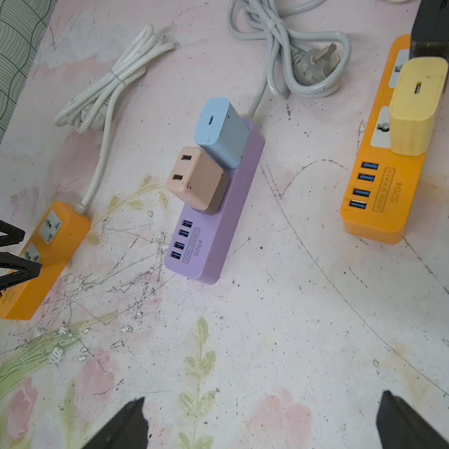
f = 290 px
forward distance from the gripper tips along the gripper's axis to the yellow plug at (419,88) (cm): 15
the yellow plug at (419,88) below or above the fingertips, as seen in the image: above
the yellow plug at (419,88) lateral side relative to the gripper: right
